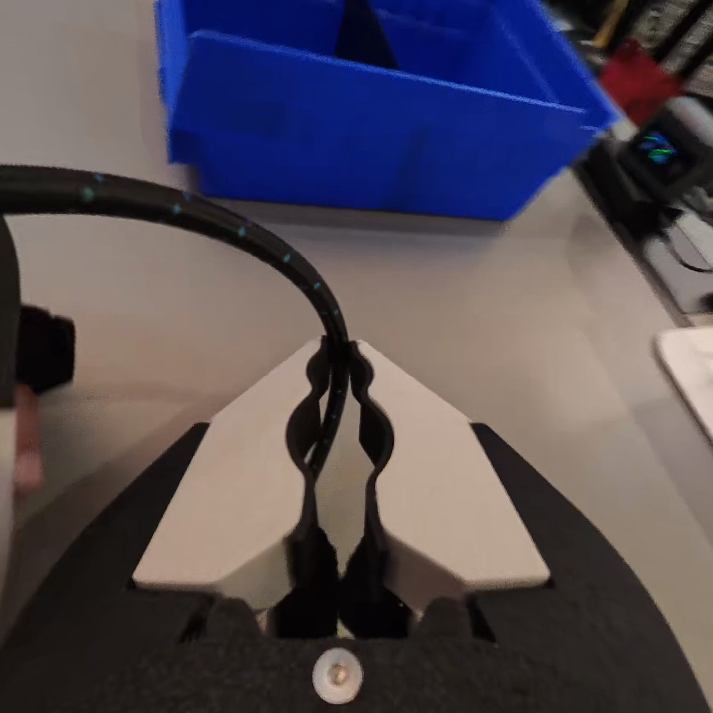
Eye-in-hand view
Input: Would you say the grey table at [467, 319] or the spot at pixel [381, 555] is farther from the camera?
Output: grey table at [467, 319]
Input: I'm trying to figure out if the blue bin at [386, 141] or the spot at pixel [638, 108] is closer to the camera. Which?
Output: blue bin at [386, 141]
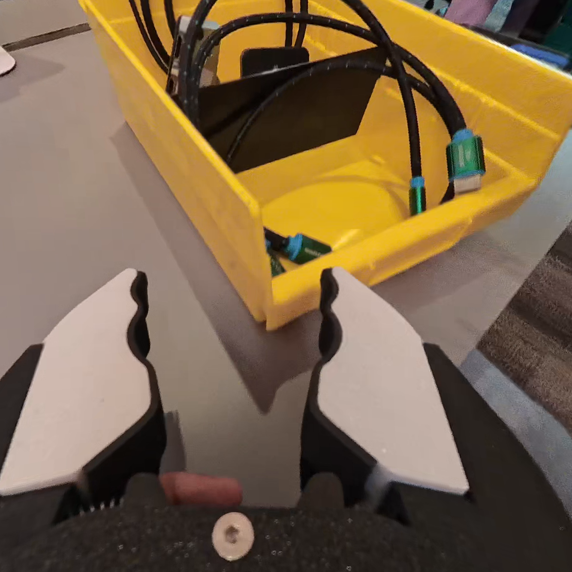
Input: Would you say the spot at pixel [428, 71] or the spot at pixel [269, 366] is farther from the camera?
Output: spot at pixel [428, 71]
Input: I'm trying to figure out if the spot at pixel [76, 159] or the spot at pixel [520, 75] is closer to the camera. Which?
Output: spot at pixel [520, 75]
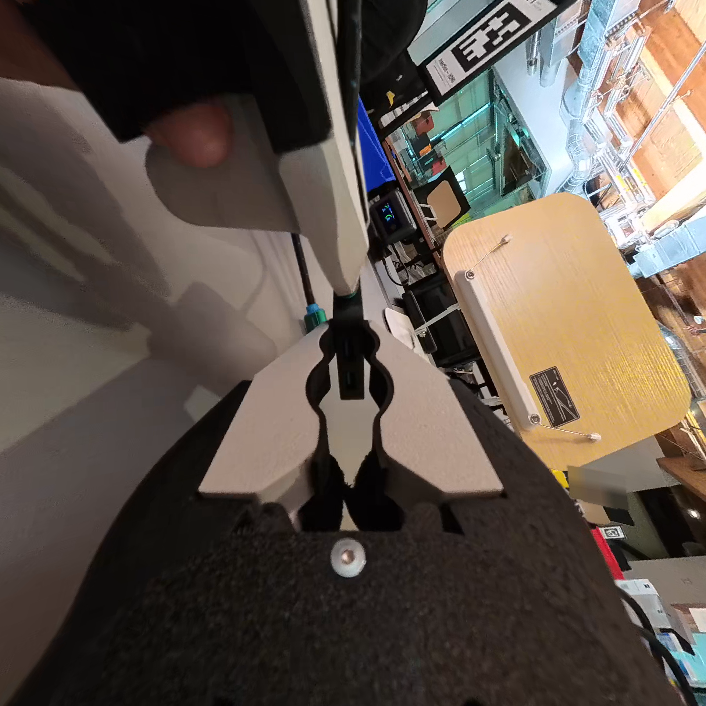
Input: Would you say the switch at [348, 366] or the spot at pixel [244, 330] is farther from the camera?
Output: spot at pixel [244, 330]
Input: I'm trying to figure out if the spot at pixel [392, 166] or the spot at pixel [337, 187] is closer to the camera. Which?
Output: spot at pixel [337, 187]
